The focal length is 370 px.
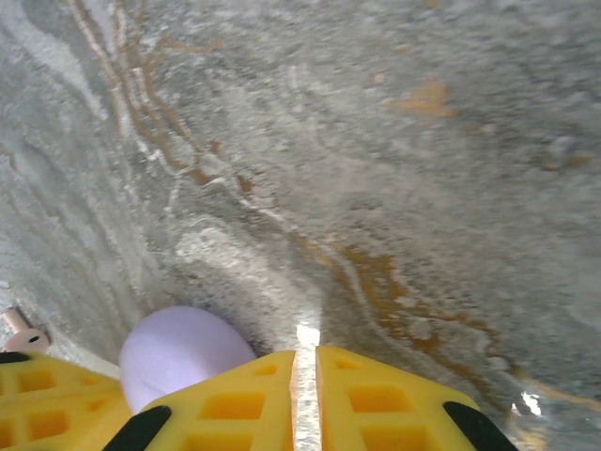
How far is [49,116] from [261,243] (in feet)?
0.304

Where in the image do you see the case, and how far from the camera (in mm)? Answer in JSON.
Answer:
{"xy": [183, 351], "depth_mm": 99}

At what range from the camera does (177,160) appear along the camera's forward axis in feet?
0.343

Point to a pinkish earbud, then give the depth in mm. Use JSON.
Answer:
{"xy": [23, 330], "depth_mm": 172}

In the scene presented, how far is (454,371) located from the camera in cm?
8.3

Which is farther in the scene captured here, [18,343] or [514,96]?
[18,343]

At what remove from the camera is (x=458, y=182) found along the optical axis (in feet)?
0.236

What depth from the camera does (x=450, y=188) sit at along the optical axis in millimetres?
73

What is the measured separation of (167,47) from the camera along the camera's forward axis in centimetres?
9.6

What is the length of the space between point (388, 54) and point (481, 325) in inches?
2.33

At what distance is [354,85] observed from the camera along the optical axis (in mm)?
76

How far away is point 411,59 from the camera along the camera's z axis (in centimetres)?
7.0

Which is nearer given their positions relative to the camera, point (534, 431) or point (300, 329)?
point (534, 431)

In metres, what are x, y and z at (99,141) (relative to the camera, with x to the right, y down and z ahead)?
(-0.066, -0.027, 0.118)

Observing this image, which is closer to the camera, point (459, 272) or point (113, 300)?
point (459, 272)

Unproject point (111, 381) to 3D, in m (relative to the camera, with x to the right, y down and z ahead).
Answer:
(-0.068, 0.055, 0.130)

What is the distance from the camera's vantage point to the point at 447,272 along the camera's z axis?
78 millimetres

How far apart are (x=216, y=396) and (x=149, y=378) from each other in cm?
4.3

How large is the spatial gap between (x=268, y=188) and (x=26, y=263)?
0.449 ft
